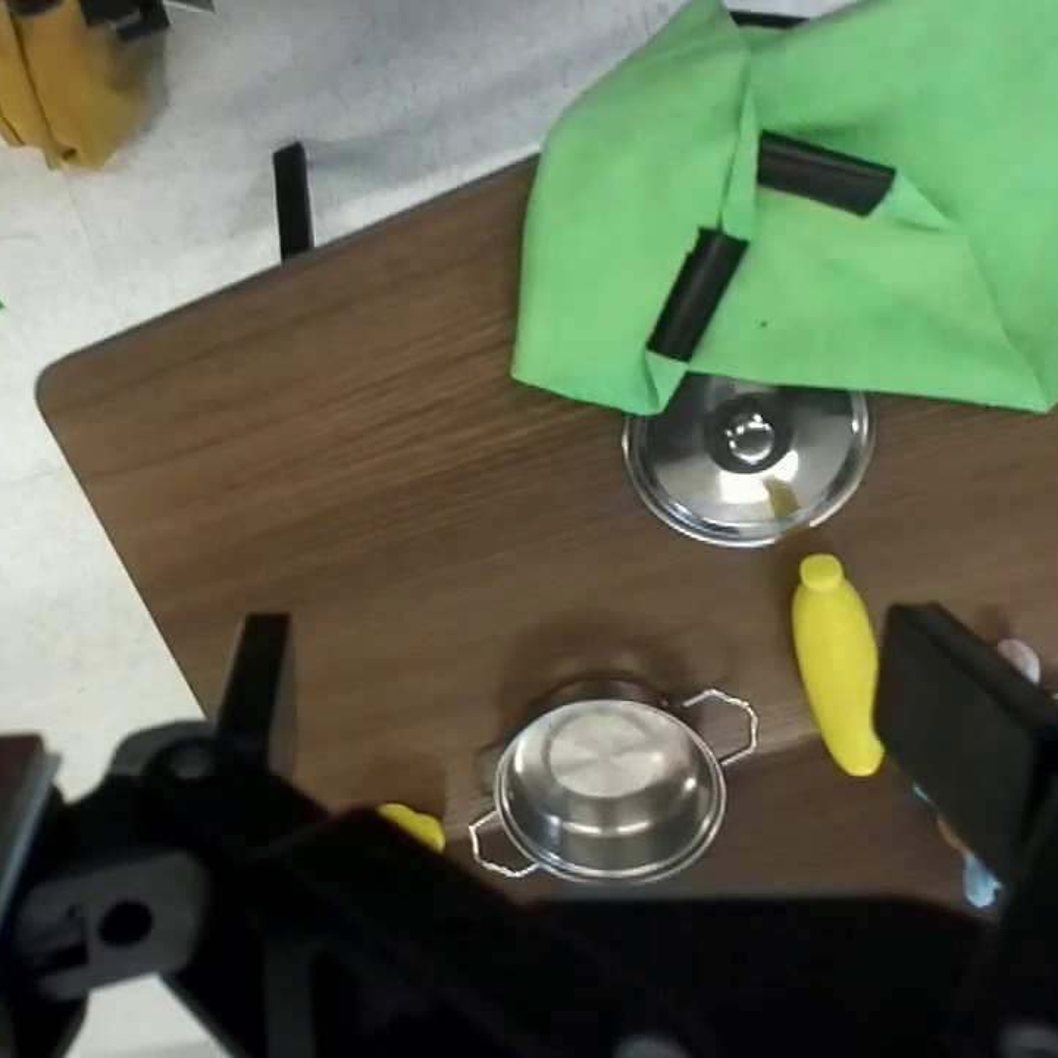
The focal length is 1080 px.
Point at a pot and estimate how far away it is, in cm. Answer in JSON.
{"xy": [609, 788], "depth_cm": 51.5}
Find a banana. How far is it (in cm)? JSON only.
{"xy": [836, 669], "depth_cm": 44.3}
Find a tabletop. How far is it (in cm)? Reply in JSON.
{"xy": [350, 472], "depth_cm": 46.6}
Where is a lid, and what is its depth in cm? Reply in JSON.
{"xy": [750, 463], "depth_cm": 43.9}
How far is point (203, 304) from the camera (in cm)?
45.6
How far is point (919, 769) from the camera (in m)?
0.150
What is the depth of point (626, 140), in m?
0.393
